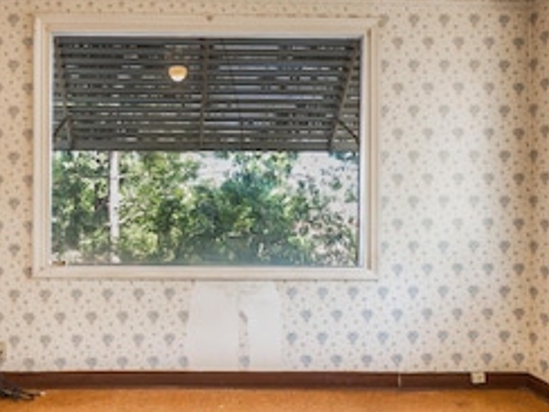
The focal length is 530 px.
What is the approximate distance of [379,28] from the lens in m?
3.59

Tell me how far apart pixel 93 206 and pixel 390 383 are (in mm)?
2301

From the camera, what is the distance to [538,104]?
3704 millimetres

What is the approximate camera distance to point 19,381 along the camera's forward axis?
320 cm

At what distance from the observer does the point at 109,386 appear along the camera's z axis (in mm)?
3307

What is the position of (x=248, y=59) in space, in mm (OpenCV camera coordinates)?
(-214, -989, 3556)

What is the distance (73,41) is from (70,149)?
2.36ft

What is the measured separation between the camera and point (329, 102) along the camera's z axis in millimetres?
3677

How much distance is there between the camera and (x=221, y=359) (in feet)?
11.3

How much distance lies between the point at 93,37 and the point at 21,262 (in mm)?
1566

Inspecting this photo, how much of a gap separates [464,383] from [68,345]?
261cm

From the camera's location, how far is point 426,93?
3.65 m

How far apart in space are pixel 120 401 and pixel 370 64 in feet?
8.81

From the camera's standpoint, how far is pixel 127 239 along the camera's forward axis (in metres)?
3.49

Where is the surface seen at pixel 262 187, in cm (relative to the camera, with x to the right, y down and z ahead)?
(-13, -12, 365)

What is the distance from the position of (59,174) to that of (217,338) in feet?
5.02

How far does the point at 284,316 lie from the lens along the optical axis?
3520mm

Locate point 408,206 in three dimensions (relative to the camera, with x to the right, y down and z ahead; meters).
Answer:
(0.84, 0.00, 3.64)
